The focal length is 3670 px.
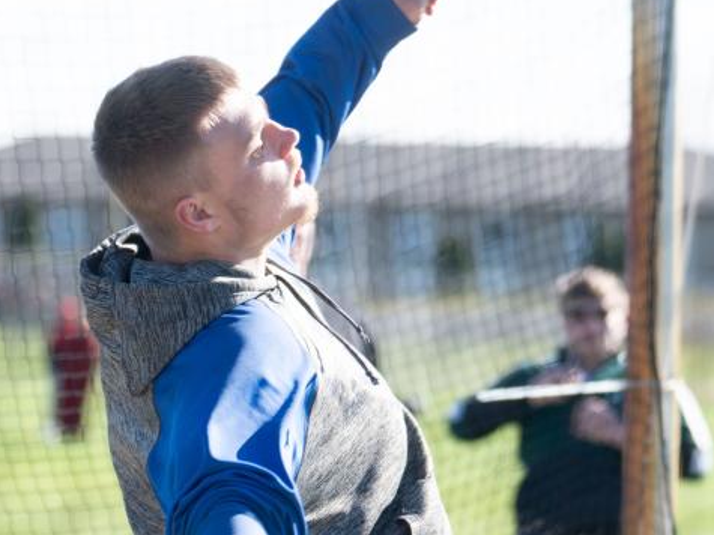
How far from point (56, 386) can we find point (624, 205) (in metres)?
5.10

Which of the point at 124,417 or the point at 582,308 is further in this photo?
the point at 582,308

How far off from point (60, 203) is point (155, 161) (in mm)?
6494

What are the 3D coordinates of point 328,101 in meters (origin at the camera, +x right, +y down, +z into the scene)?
(-0.04, -0.23, 5.19)

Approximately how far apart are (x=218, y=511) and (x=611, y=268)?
33.7ft

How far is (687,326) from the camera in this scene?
66.5m

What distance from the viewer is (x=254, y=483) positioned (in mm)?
3440

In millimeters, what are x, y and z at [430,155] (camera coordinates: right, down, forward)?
(183, -278, 9133)

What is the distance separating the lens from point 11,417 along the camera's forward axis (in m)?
12.7

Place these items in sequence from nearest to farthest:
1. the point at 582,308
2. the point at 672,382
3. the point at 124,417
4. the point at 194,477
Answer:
the point at 194,477, the point at 124,417, the point at 672,382, the point at 582,308

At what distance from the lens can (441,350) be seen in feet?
34.2

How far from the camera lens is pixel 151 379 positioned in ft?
12.7

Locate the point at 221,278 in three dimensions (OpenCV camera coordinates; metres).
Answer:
(-0.14, 0.01, 3.89)

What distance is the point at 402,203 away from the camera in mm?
10427

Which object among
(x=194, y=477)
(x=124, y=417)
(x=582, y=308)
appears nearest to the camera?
(x=194, y=477)

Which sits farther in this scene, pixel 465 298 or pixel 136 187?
pixel 465 298

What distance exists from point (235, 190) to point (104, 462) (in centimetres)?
1453

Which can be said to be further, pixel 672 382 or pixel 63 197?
pixel 63 197

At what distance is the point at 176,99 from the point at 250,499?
0.66 m

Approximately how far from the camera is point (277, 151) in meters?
4.06

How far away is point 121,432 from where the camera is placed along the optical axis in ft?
13.8

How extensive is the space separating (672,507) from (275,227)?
266 cm

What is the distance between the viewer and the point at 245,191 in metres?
3.98
